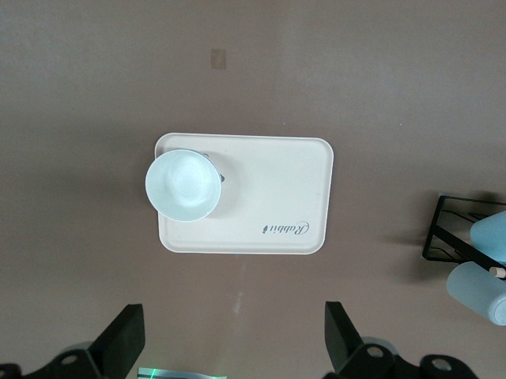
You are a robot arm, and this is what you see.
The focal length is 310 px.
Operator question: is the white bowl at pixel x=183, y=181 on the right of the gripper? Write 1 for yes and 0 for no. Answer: 0
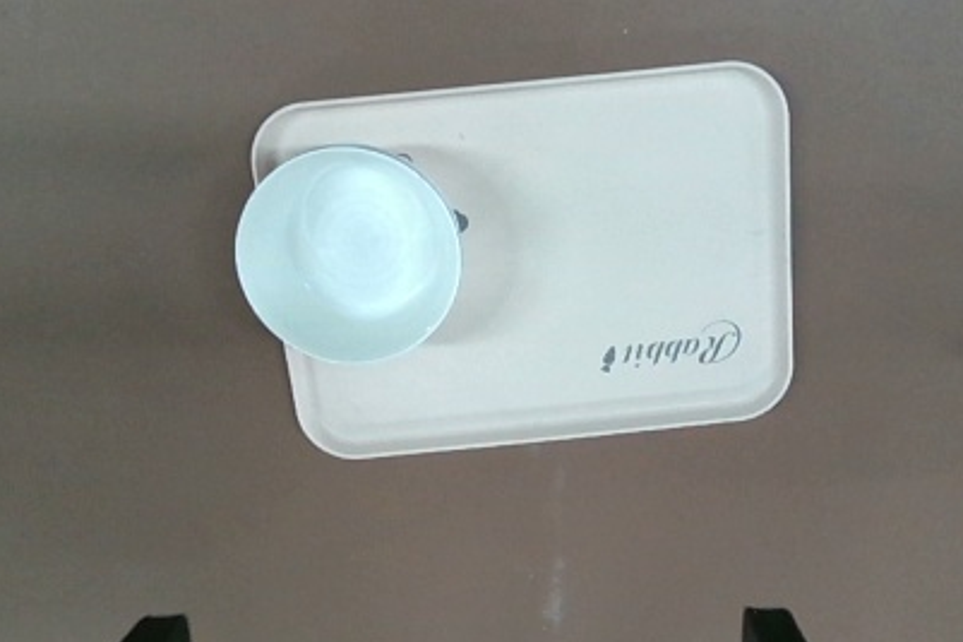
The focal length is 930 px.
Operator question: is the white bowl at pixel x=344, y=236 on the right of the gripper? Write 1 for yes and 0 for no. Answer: 0
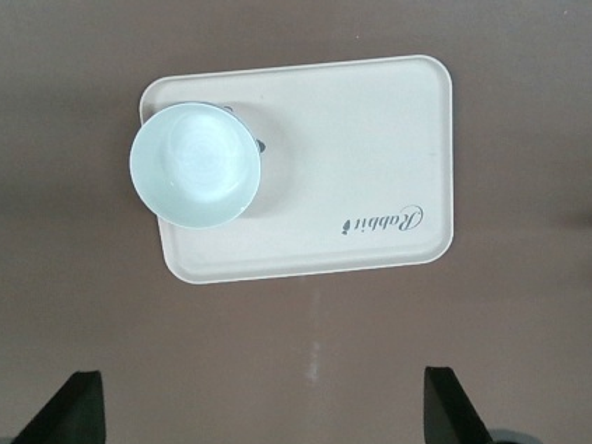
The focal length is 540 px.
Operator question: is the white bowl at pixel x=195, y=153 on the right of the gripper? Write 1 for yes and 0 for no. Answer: 0
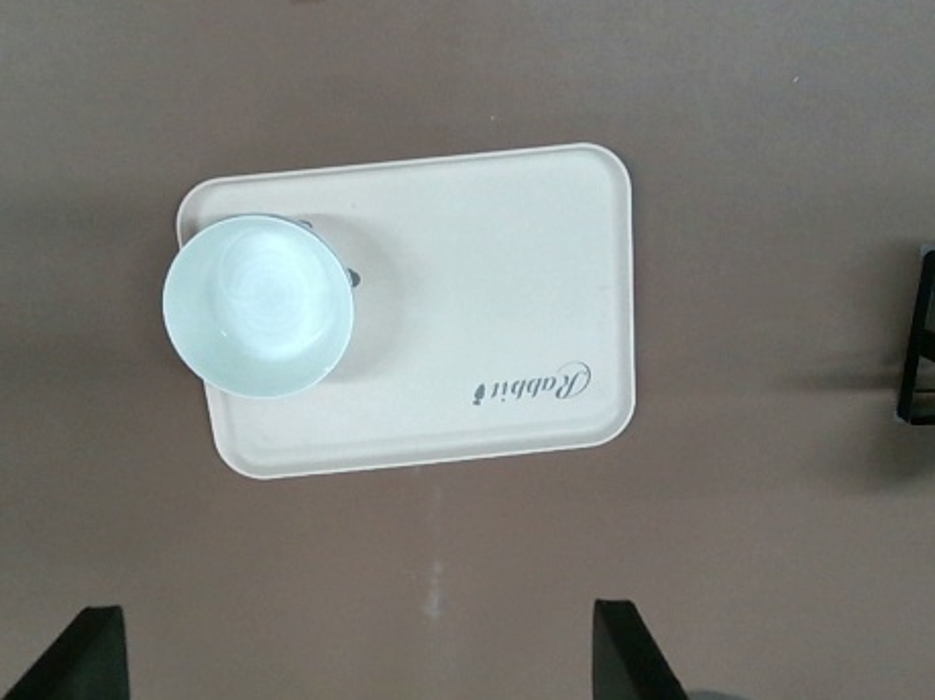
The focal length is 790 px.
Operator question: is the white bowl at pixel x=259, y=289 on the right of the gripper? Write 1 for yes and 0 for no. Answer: 0
